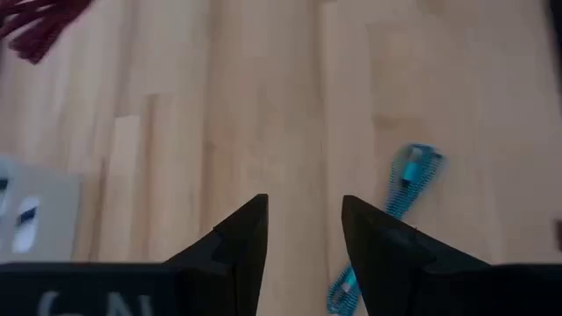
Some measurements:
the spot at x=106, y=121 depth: 36.3 centimeters
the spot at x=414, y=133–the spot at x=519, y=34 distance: 13.0 centimeters
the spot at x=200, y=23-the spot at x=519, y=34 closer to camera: the spot at x=519, y=34
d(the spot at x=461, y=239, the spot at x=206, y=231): 24.2 centimeters
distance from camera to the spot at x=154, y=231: 31.8 centimeters
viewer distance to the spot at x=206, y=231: 30.2 centimeters
